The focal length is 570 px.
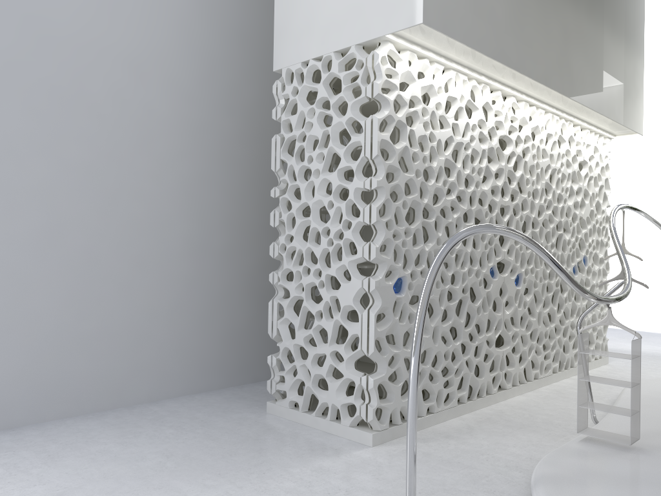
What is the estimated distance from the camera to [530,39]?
5274mm

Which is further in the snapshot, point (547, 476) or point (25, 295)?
point (25, 295)

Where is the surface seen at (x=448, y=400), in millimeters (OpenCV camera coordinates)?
(1058, 1366, 5143)

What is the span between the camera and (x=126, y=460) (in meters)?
3.96

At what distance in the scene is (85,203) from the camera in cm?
503

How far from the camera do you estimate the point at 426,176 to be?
16.2 ft

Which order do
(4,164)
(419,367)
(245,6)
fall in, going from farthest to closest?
(245,6), (4,164), (419,367)

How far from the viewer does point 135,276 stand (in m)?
5.37

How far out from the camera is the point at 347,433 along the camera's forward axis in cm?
450

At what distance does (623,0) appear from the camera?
23.3 ft

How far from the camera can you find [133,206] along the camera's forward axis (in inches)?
211

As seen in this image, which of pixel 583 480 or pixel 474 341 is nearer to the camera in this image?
pixel 583 480

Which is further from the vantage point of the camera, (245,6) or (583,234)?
(583,234)

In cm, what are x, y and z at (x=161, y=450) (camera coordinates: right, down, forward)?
(-123, 148, 418)

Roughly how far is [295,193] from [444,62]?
170cm

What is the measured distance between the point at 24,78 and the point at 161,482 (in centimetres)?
337

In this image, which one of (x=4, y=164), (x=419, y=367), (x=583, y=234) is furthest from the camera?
(x=583, y=234)

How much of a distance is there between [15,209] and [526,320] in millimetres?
5025

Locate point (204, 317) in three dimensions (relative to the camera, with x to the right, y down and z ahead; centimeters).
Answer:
(-130, 72, 591)

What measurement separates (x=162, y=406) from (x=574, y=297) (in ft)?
16.8

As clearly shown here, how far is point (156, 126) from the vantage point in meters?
5.51

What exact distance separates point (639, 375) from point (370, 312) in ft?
6.30

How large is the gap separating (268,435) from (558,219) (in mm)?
4244
